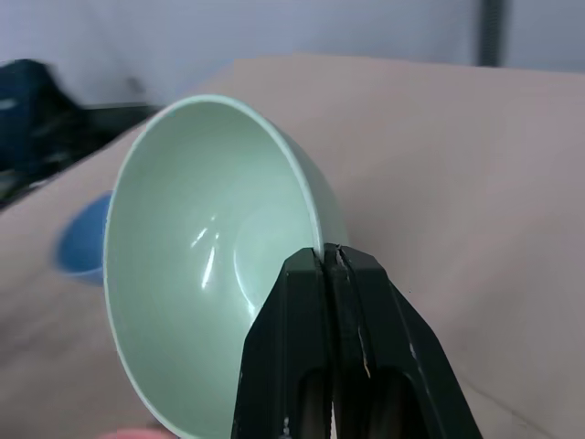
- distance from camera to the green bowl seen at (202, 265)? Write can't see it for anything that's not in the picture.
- approximately 0.181 m
